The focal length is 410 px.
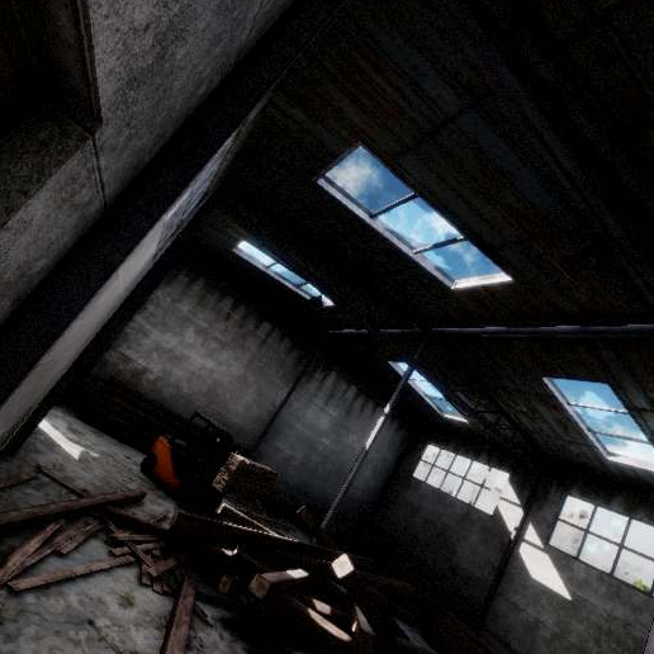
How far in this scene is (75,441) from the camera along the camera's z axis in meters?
11.8

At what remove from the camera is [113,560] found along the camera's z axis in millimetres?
6887

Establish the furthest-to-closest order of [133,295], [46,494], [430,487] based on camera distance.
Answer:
[430,487]
[133,295]
[46,494]

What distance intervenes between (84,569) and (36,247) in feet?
20.8

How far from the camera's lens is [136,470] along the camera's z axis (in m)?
12.5

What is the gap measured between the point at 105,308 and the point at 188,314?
11.4 m

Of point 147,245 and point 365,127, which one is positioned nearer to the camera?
point 147,245

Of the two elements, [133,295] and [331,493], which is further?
[331,493]

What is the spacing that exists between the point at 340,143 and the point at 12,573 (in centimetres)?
798

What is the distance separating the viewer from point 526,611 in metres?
13.7

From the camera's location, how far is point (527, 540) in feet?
49.3

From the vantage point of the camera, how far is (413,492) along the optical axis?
819 inches

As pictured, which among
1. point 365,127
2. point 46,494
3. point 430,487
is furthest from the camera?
point 430,487

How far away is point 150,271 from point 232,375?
9654 millimetres

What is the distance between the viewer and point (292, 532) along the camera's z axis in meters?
17.0

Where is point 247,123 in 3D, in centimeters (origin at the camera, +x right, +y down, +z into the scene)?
(-122, -314, 635)

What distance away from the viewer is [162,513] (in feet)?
33.2

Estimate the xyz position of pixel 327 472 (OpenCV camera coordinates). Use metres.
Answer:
(0.05, 7.56, 20.94)

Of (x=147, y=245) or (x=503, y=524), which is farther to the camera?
(x=503, y=524)

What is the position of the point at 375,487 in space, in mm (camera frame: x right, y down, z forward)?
(2707, 8880, 22198)

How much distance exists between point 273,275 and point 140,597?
12.1m

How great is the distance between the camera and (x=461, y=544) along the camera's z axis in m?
17.0

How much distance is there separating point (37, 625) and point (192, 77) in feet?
19.8
